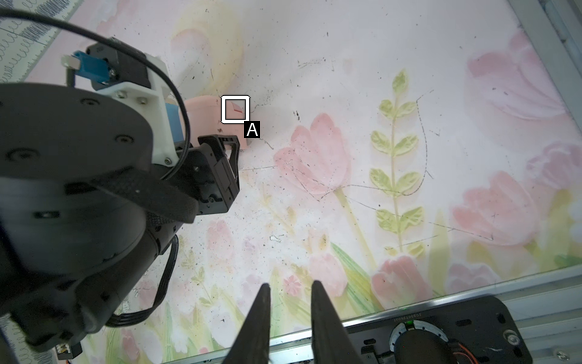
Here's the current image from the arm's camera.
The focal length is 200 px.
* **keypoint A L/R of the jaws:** left
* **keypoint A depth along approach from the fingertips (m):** 0.24
